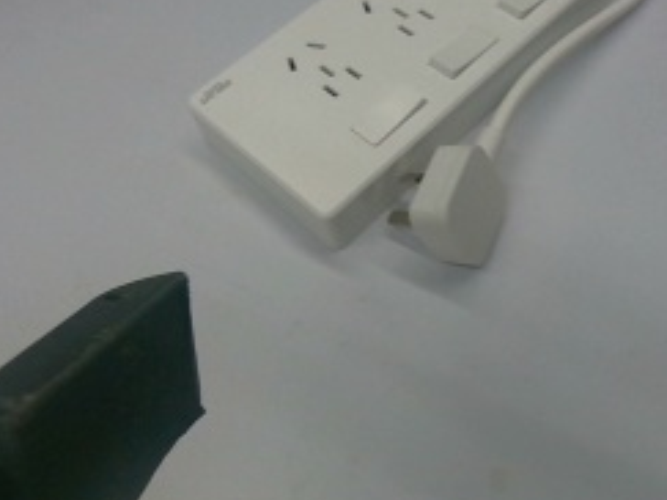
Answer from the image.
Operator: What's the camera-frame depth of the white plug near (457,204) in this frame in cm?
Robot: 19.9 centimetres
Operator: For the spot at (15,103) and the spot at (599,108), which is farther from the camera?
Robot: the spot at (15,103)
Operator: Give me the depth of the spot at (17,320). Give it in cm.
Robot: 24.6 centimetres
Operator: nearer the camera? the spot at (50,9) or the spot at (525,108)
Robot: the spot at (525,108)
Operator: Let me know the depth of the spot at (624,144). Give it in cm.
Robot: 23.5 centimetres
